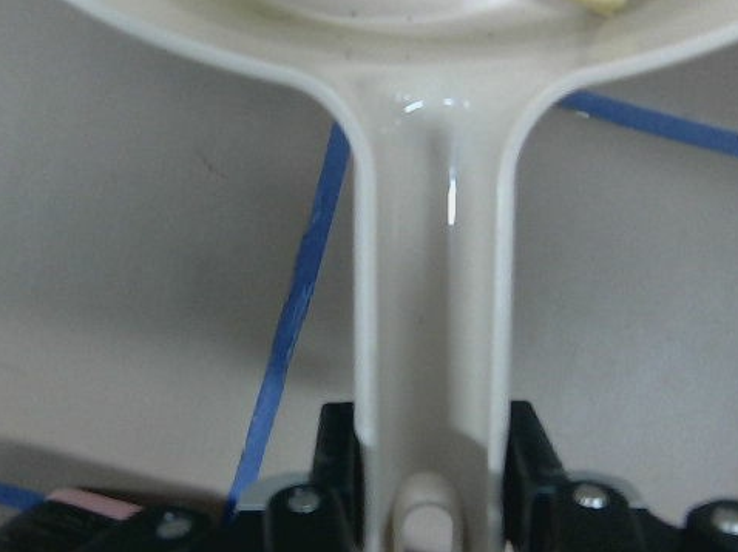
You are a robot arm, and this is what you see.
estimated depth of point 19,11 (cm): 32.6
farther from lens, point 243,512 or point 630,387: point 630,387
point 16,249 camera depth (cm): 32.6
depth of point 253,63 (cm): 14.3
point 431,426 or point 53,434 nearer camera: point 431,426
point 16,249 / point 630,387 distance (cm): 28.8
